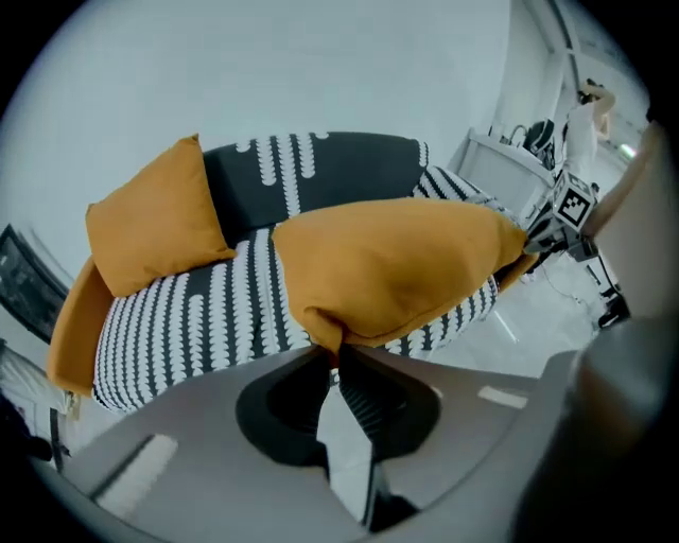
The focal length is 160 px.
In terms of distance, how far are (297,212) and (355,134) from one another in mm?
387

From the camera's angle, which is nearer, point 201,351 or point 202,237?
point 201,351

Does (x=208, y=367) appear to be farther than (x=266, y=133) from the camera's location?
No

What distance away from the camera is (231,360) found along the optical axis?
269 mm

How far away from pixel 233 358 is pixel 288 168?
57.9 centimetres

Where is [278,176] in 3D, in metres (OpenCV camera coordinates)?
(-0.201, -0.329, 0.489)

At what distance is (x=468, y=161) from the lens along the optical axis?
723 millimetres

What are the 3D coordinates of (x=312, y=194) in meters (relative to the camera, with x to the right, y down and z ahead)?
(-0.091, -0.290, 0.565)

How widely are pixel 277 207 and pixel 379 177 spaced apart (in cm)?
43.1

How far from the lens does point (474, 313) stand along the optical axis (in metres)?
0.380

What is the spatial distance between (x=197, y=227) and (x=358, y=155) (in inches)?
23.24

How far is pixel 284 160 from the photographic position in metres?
0.466

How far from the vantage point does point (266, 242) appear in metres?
0.506

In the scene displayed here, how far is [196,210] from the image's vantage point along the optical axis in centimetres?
33.3

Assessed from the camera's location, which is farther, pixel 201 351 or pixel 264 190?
pixel 264 190

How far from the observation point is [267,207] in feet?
1.754

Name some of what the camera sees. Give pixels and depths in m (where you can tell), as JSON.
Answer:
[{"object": "black-and-white sofa", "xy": [181, 319]}, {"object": "orange cushion", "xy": [393, 266]}, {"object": "backrest", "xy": [319, 175], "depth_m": 0.533}]

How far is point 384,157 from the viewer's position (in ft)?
1.842
